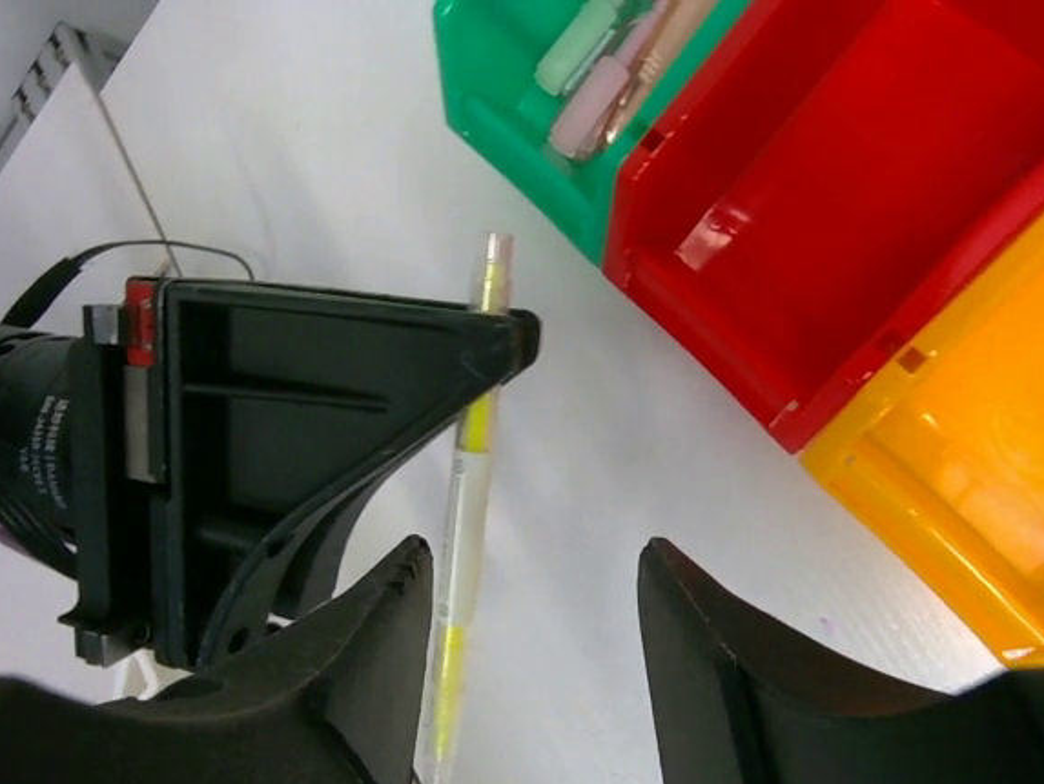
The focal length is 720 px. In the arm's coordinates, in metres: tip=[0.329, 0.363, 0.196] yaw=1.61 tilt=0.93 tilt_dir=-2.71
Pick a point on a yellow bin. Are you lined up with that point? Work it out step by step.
Yellow bin: at (975, 454)
Where the gripper would land if lowered straight down: (744, 485)
Error right in the picture ≈ 0.094 m
Error up in the picture ≈ 0.014 m
Picture right, in the arm's axes = (cos(yaw), sin(yaw)) = (cos(1.61), sin(1.61)) = (-0.039, 0.999)
Picture up, in the arm's axes = (-sin(yaw), cos(yaw)) = (-0.999, -0.039)
Move = error right · picture right + error up · picture up = 0.094 · (-0.039, 0.999) + 0.014 · (-0.999, -0.039) = (-0.018, 0.093) m
Goal = tip + move = (0.329, 0.363) + (-0.018, 0.093) = (0.311, 0.456) m
Distance to move = √((-0.018)² + 0.093²) = 0.095 m
Lined up (within 0.02 m)? 0.095 ≥ 0.02, so no
